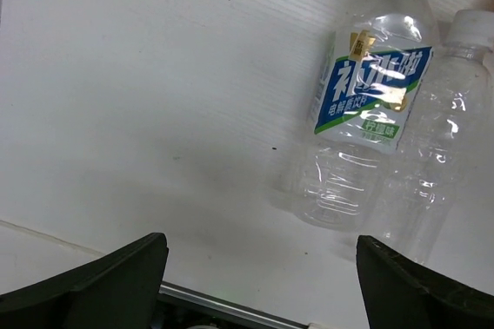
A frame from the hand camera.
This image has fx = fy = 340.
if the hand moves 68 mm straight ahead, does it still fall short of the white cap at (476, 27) Yes
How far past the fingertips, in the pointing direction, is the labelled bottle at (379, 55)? ~123 mm
